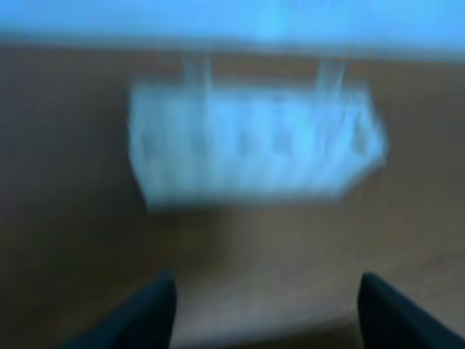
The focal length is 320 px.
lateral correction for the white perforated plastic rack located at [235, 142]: left
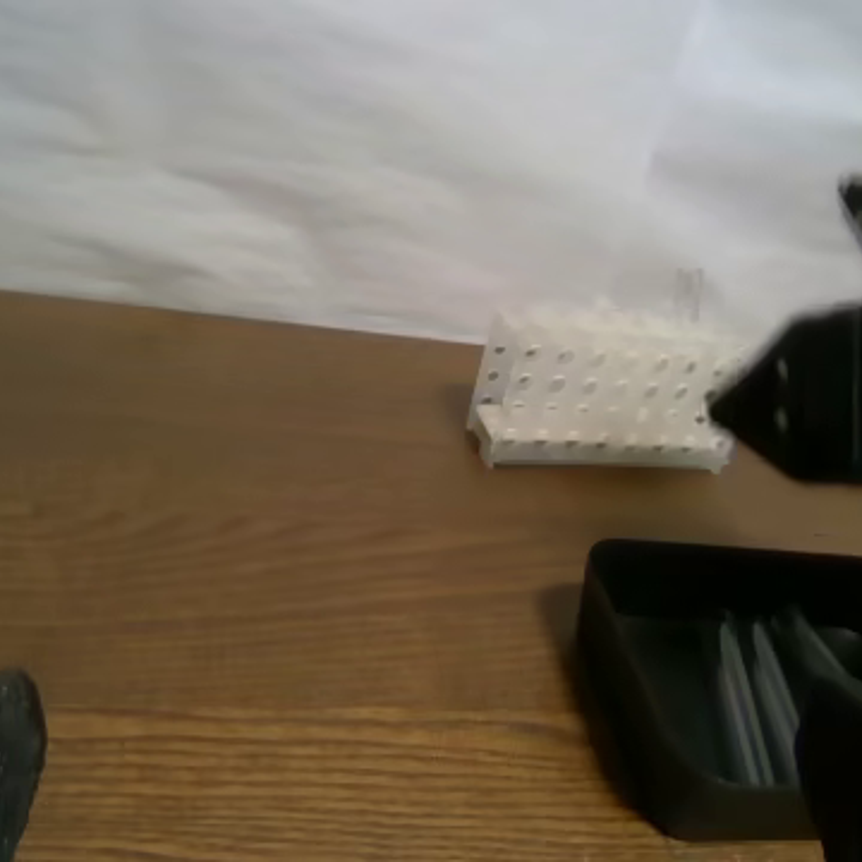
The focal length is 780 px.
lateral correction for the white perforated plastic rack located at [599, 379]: right
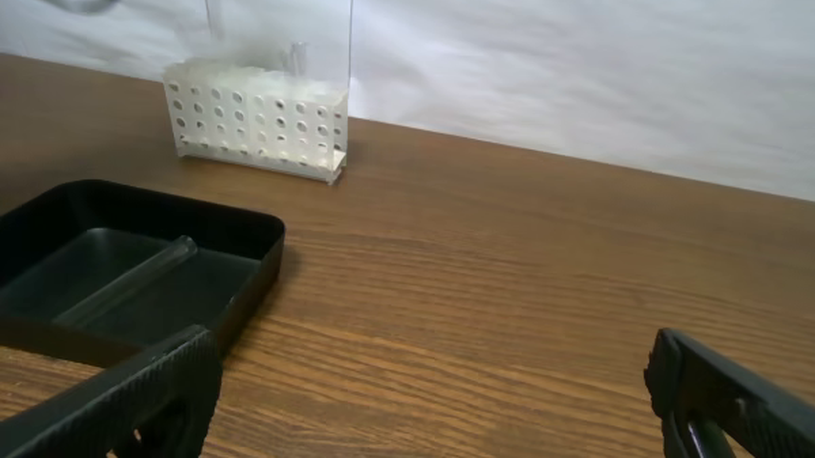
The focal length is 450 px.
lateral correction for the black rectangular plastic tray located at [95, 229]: left
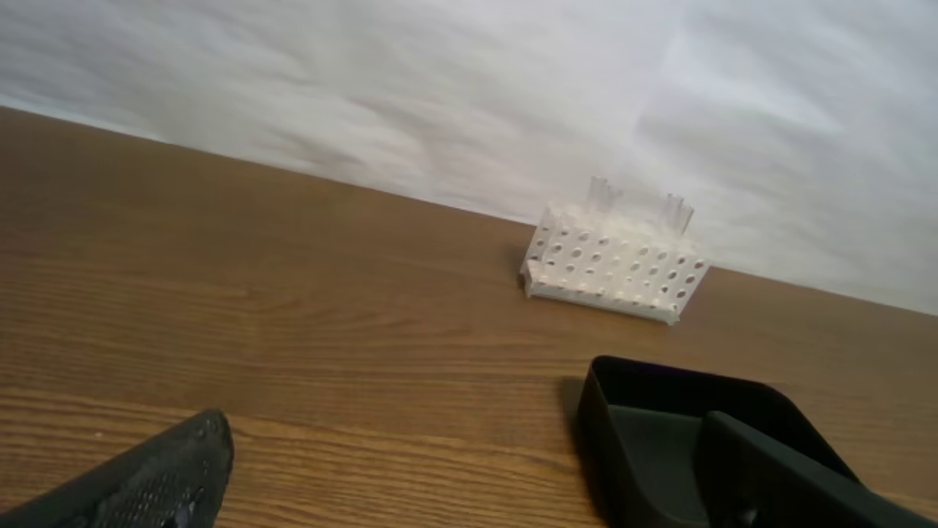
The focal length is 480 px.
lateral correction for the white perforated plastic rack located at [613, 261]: right
